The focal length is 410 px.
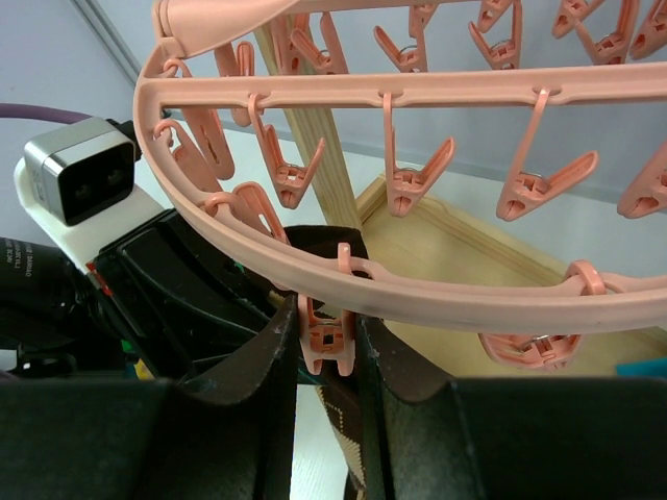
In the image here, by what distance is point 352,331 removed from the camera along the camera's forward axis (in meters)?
0.137

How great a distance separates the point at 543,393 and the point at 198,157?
0.656ft

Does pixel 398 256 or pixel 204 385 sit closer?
pixel 204 385

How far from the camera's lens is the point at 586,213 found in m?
0.584

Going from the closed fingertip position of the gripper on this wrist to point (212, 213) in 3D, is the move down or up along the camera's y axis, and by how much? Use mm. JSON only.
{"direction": "up", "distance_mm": 35}

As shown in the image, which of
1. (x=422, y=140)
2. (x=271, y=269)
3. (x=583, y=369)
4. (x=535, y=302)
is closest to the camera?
(x=535, y=302)

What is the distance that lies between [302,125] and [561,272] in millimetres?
355

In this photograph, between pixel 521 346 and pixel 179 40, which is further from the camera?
pixel 179 40

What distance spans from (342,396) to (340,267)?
0.091 m

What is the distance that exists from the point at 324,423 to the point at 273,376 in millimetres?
467

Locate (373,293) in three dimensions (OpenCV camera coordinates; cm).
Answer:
(1.2, 1.2, 11.3)

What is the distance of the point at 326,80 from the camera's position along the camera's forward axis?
176 mm

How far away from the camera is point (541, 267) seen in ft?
1.670

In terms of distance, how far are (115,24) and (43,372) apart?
752mm

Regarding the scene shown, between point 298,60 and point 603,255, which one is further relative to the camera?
point 603,255

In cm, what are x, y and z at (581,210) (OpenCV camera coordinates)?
(36.3, -5.8, 58.7)

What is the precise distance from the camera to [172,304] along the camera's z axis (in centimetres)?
21.4

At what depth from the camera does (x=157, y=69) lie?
215mm

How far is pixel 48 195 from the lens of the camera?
190mm

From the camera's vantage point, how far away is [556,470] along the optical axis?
3.0 centimetres

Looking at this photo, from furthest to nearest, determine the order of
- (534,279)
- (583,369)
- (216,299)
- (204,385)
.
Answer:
(534,279), (583,369), (216,299), (204,385)

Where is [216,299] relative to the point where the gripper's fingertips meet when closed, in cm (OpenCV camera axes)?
(-5.8, 0.4, 6.2)

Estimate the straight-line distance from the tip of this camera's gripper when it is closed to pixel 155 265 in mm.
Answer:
104

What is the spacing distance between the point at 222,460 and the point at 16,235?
894mm

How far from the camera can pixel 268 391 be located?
0.252 feet

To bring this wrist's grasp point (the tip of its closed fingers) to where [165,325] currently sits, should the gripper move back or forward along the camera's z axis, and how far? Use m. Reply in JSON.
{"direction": "forward", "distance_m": 0.067}

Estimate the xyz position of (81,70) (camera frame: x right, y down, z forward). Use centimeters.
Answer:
(-47.8, -34.6, 77.1)
